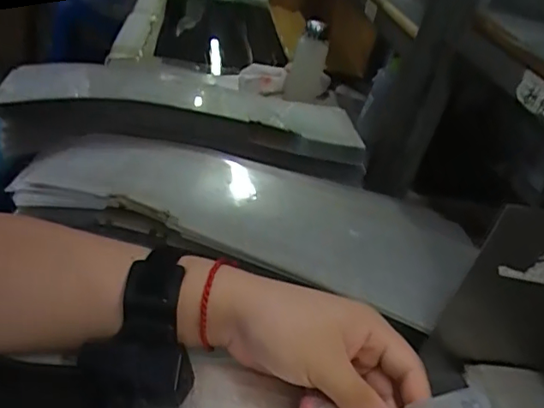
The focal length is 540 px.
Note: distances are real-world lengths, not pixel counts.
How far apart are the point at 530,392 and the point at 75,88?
2.075 feet

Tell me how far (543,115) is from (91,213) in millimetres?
369

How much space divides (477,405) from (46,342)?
273mm

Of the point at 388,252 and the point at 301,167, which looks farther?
the point at 301,167

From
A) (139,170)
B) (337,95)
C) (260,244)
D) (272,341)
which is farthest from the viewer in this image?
(337,95)

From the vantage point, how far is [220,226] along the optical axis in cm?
46.5

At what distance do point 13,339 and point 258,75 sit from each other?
2.193 ft

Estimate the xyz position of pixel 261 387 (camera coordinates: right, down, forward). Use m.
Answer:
(-0.007, 0.122, 0.357)

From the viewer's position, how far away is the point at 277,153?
24.19 inches

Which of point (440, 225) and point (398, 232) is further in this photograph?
point (440, 225)

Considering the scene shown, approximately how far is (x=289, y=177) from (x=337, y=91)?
0.533 meters

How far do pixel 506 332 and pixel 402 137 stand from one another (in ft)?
0.945

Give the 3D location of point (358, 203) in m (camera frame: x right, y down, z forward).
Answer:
(0.088, 0.000, 0.558)

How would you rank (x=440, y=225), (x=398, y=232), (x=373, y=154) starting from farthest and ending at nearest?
(x=373, y=154) → (x=440, y=225) → (x=398, y=232)

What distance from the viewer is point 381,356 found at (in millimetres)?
336

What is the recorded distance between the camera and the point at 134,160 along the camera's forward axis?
518mm

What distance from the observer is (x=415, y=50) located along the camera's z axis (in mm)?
646

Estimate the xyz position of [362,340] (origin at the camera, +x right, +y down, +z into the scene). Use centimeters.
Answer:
(5.7, 8.6, 34.0)

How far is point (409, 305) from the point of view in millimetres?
505

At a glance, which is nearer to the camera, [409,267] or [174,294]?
[174,294]

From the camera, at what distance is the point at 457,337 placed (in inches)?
17.72

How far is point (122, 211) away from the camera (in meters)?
0.455

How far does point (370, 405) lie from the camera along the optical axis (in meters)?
0.321
